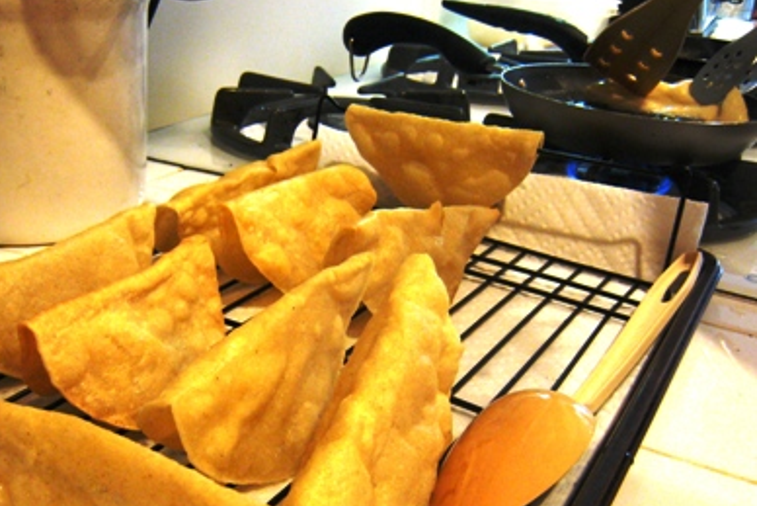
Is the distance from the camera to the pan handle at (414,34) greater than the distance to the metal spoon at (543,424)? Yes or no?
Yes.
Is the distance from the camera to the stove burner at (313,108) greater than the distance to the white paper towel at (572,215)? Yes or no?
Yes.
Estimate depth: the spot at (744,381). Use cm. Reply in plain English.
The spot at (744,381) is at a depth of 67.0 cm.
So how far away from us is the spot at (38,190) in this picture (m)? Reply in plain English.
Along the camera's viewing axis, the spot at (38,190) is 0.733 m out.
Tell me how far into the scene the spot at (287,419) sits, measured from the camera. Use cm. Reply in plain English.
The spot at (287,419) has a depth from the camera of 58.6 cm.
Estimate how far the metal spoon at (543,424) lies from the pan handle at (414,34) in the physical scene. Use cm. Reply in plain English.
Measured in 3D, the distance from the pan handle at (414,34) to the metal spoon at (543,424) is 56.1 cm.
